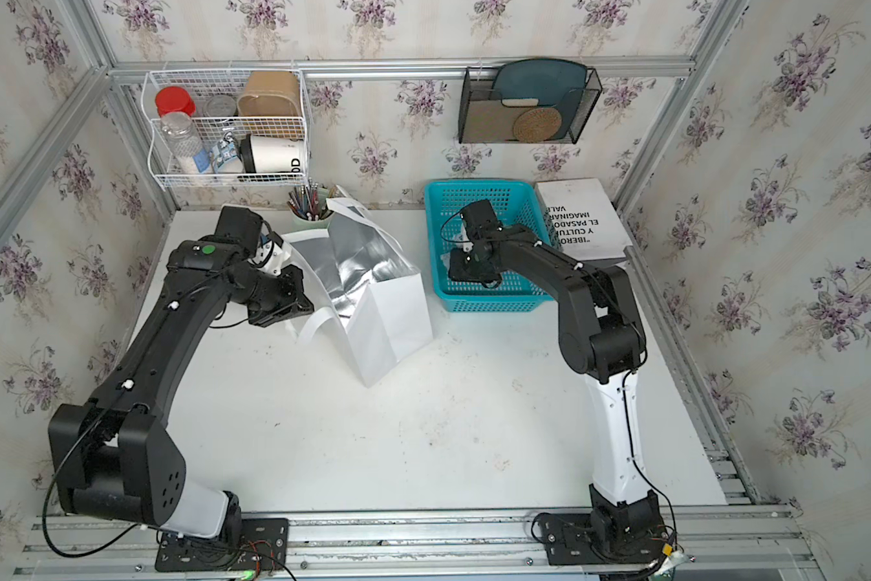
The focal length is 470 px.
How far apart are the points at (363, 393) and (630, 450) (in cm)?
46.5
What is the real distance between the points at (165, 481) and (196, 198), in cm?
92.0
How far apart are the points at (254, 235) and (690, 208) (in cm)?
92.7
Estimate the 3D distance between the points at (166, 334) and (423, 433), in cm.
53.9
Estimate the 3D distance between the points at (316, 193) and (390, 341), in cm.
38.4
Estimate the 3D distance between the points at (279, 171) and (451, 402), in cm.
56.6
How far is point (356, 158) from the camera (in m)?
1.171
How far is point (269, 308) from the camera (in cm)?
70.7
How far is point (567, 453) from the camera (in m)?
0.834
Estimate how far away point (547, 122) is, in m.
0.983
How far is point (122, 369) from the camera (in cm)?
45.8
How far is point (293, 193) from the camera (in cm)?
103.3
